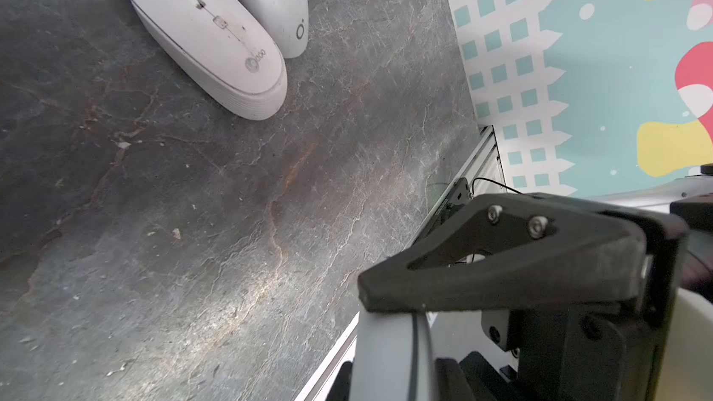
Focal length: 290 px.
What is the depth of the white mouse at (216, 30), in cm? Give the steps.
Physical size ≈ 5.7 cm
Edge pixels: (180, 65), (243, 6)
Size in pixels = √((243 − 180)² + (65 − 6)²) = 86 px
Depth = focal length × physical size ÷ size in pixels = 290 × 5.7 ÷ 86 = 19.2 cm
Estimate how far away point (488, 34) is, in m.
0.56
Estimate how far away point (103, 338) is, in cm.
15.6
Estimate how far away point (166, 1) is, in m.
0.17
